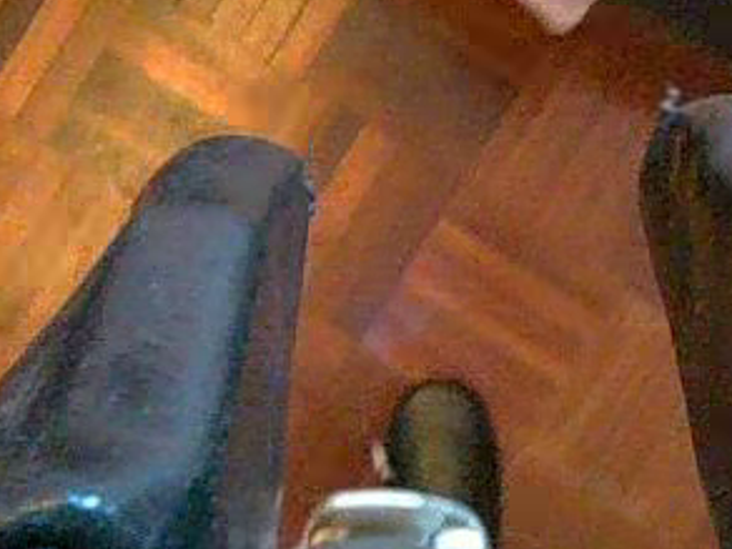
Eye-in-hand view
Q1. Any idea how far the surface at [99, 176] is from the surface at [402, 38]?
[A] 47.6 cm [B] 99.2 cm [C] 22.8 cm [D] 207.1 cm
A1. C

Q2. is the surface at [607, 510] further away than 30 cm from cam
[A] Yes [B] No
A2. A

Q3. Say the depth of the surface at [522, 312].
[A] 114.7 cm [B] 326.8 cm [C] 193.6 cm [D] 68.0 cm
A3. D

Q4. How far is the surface at [99, 176] from where the picture was taken?
[A] 291.4 cm [B] 142.8 cm [C] 594.6 cm [D] 70.0 cm
A4. D

